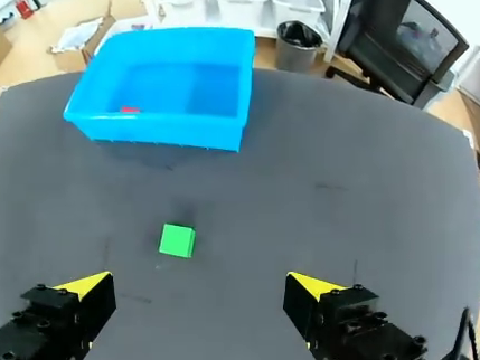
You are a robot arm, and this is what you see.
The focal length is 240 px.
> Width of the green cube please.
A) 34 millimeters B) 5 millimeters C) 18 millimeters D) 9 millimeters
A)
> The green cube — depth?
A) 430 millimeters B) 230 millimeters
B)
